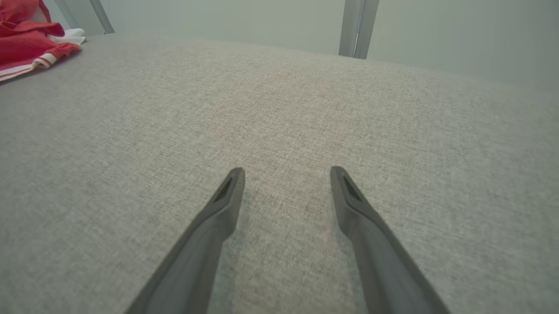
depth of pixel x=409, y=248 (millimeters): 90
camera range to pixel x=403, y=108 (millimeters): 158
pixel x=219, y=44-pixel x=172, y=283 closer to camera: pixel x=172, y=283
depth of pixel x=331, y=236 (millimeters): 96
depth to pixel x=241, y=32 (millimeters): 580
pixel x=166, y=171 camera distance (millimeters): 128
3D distance between pixel x=172, y=283 and pixel x=331, y=236 (millimeters): 65
